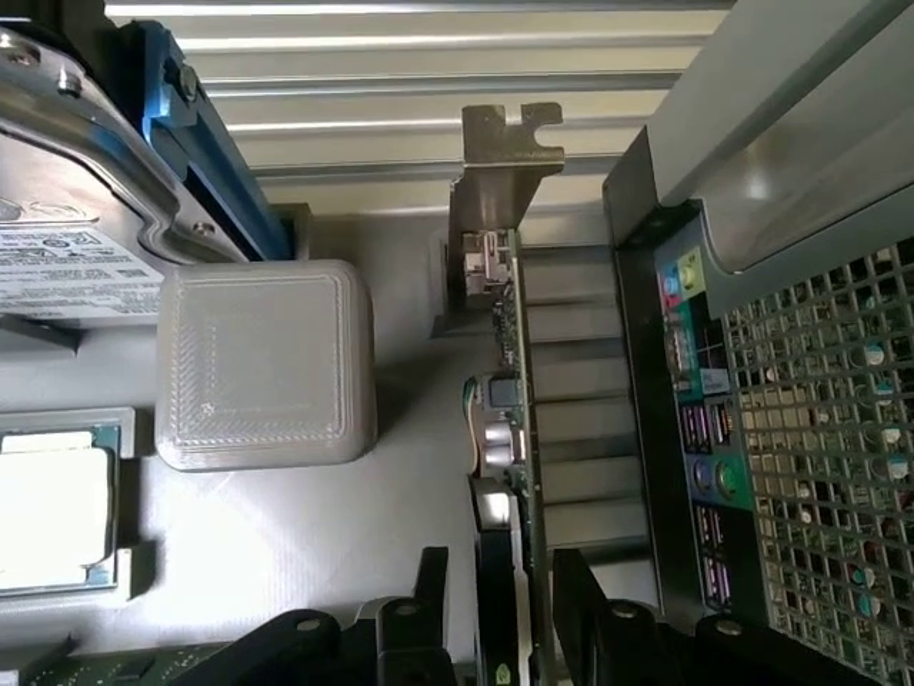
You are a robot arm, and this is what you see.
nearest pick (the plain gray block seen at (256,365), the card seen at (501,429))	The plain gray block.
the plain gray block seen at (256,365) est. width	1.1 inches.
measured depth of the white label seen at (70,256)	5.2 inches.
